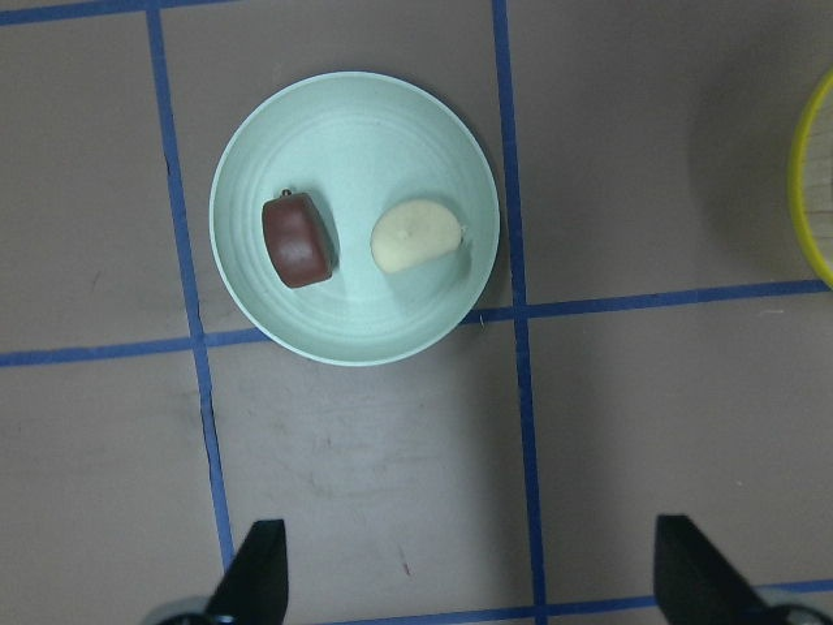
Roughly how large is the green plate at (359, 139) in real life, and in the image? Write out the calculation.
Physical span ≈ 20.1 cm
Edge pixels: (354, 72), (354, 365)
Span in pixels = 365 - 72 = 293 px
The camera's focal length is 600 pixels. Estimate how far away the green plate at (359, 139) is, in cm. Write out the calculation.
Depth = focal length · physical span / span in pixels = 600 · 20.1 / 293 = 41.2 cm
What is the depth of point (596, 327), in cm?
45.0
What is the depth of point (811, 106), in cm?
42.0
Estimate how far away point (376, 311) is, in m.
0.45
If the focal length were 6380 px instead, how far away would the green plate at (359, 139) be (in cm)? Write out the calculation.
Depth = focal length · physical span / span in pixels = 6380 · 20.1 / 293 = 437.7 cm
